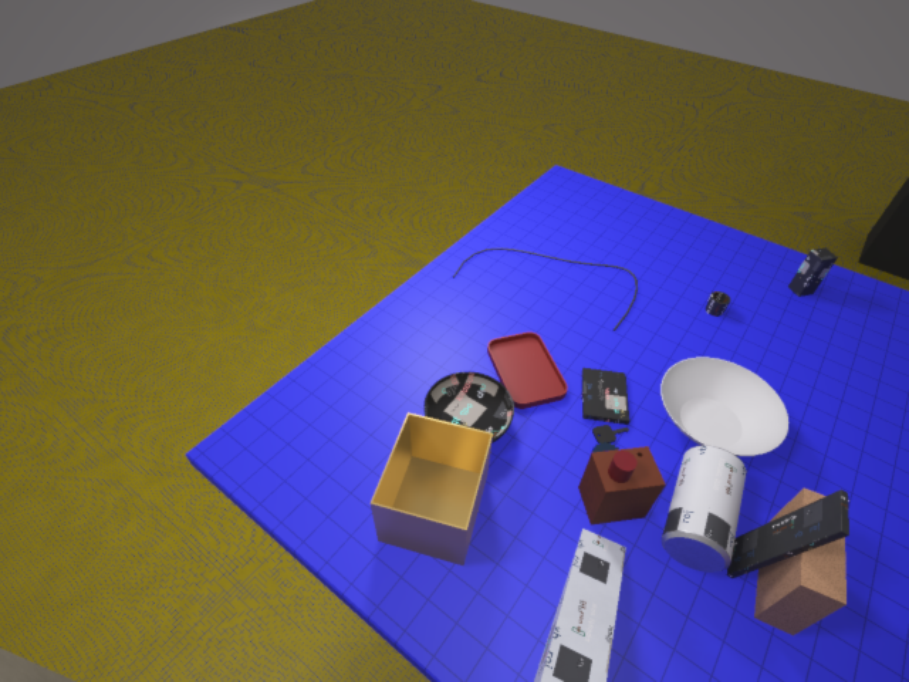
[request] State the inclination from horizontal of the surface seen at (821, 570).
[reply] 0 degrees
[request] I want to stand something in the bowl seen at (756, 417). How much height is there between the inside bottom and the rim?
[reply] 4.1 cm
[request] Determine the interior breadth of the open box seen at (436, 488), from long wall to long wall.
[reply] 9.3 cm
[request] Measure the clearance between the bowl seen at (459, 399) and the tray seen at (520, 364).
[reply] 1.4 cm
